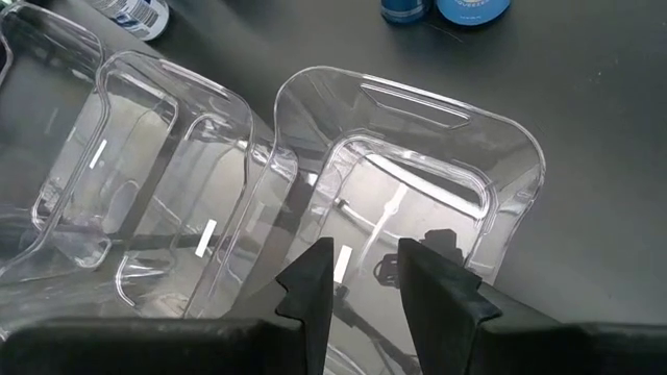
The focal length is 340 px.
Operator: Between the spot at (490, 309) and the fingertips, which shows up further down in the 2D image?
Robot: The spot at (490, 309) is further down in the 2D image.
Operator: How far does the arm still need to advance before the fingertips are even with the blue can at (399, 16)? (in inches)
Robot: That'd be 10.1 inches.
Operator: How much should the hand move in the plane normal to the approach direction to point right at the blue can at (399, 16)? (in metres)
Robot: Move 0.049 metres to the right and 0.097 metres up.
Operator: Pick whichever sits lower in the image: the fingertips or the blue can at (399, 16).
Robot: The fingertips are lower in the image.
